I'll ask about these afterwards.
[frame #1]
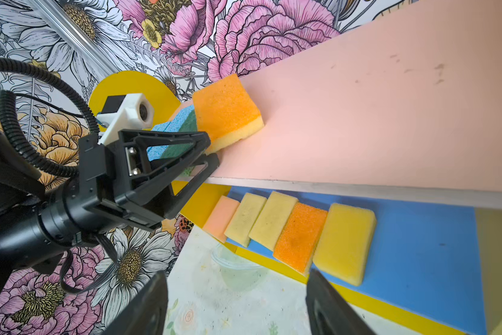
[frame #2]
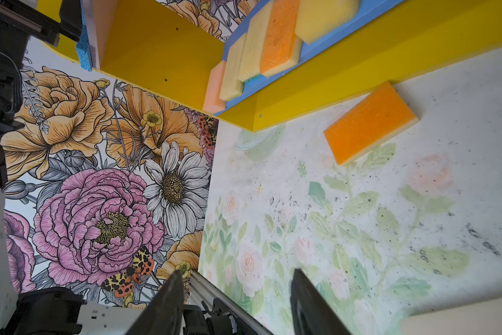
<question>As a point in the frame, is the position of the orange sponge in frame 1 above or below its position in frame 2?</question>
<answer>below</answer>
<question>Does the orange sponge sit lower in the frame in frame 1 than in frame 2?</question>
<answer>yes</answer>
